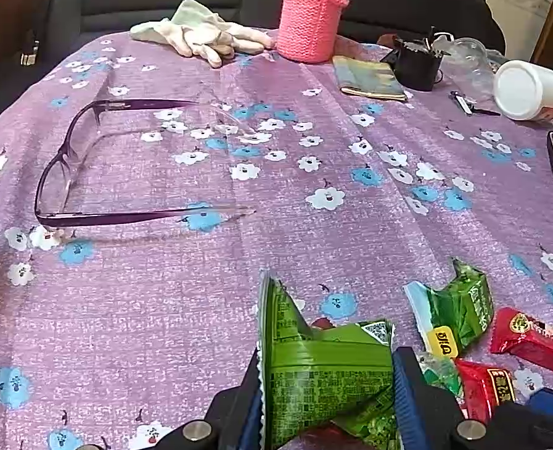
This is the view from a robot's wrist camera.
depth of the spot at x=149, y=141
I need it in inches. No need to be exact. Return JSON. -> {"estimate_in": 12}
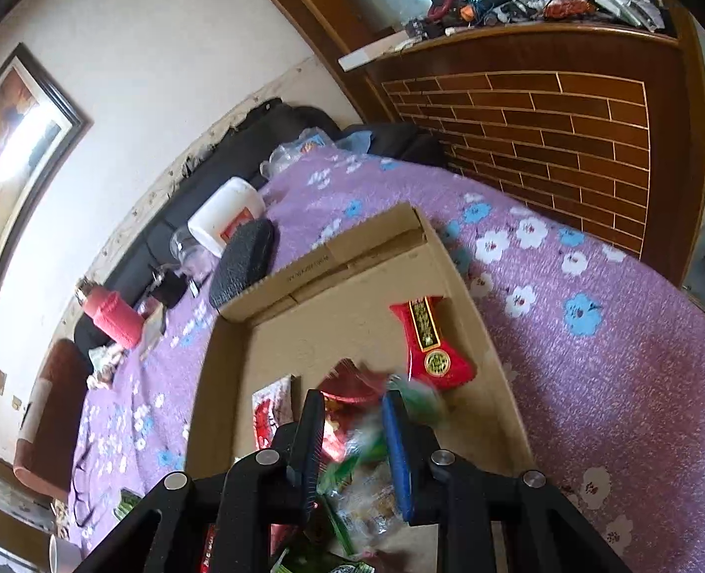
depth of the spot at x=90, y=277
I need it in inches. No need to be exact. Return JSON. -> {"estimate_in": 52}
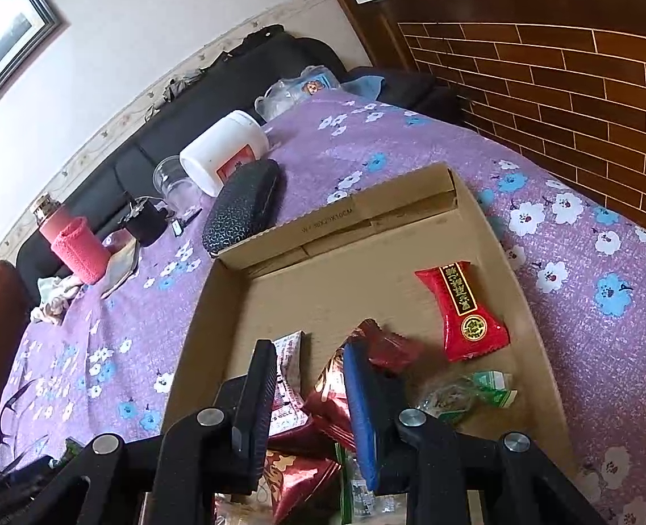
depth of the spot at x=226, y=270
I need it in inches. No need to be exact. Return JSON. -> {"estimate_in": 12}
